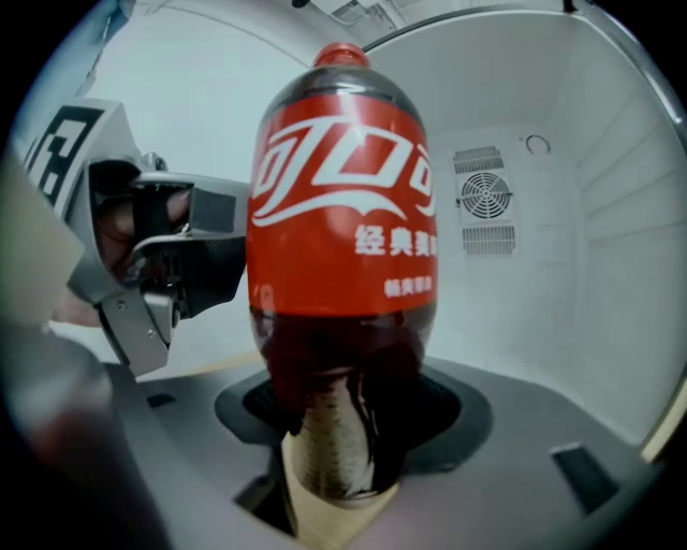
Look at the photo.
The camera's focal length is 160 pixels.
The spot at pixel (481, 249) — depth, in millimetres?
222 mm
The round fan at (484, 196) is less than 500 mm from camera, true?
Yes
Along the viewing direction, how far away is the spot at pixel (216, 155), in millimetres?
361 mm
